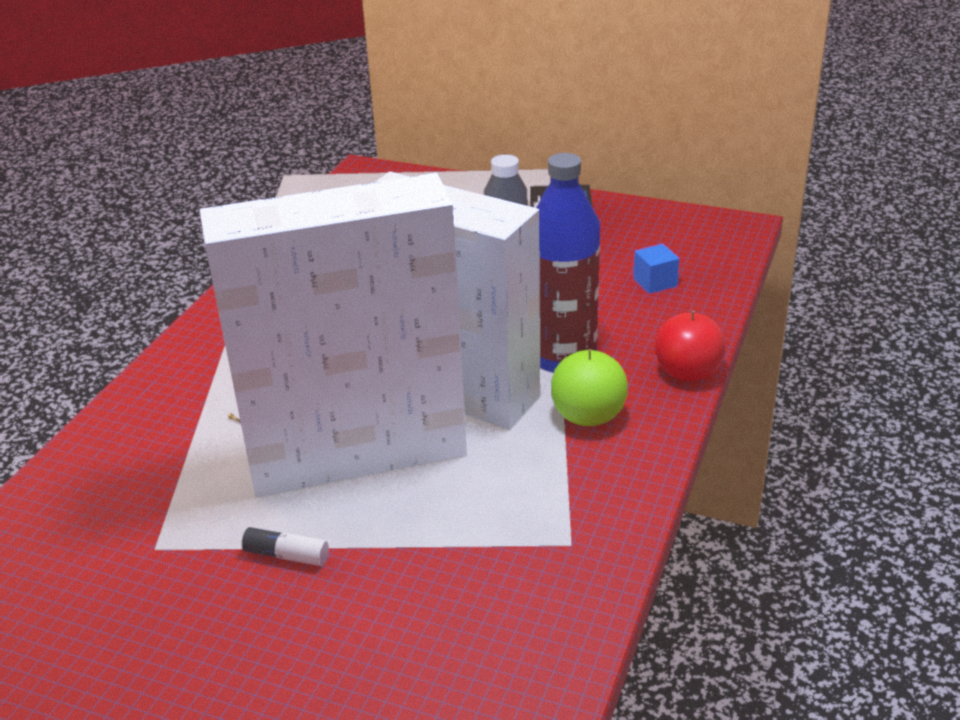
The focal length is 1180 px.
[request] Estimate the camera's range to the point at [260, 546].
[reply] Approximately 0.97 m.
[request] What's the depth to the battery at pixel [285, 546]?
[reply] Depth: 0.97 m.
[request] Estimate depth: the bottle at pixel [567, 265].
[reply] Somewhere near 1.10 m.
[request] is the cube at pixel [656, 268] nearer to camera compared to the box at pixel [341, 329]
Return a boolean.
[reply] false
[request] Along the viewing direction, how far away is the point at [813, 616]?
[reply] Somewhere near 1.71 m.
[request] When you look at this picture and think about how far things are from the camera, which would you say is nearer, the point at [60, 175] or the point at [742, 534]?
[reply] The point at [742, 534] is closer.
[request] The point at [522, 186] is it farther from camera than the point at [417, 207]? Return a boolean.
[reply] true
[request] Guess how far the point at [677, 284] is from the lens.
[reply] Estimated at 1.30 m.
